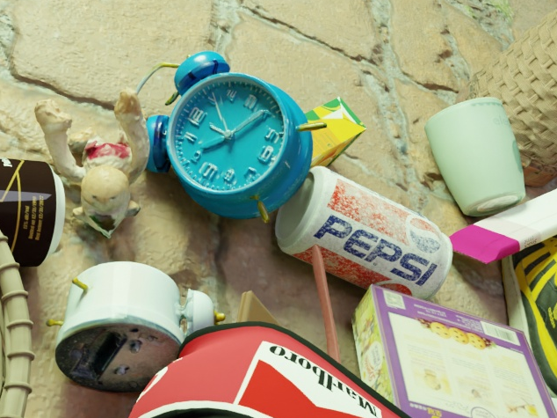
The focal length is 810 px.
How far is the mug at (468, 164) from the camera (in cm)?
84.8
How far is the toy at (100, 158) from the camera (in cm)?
60.7
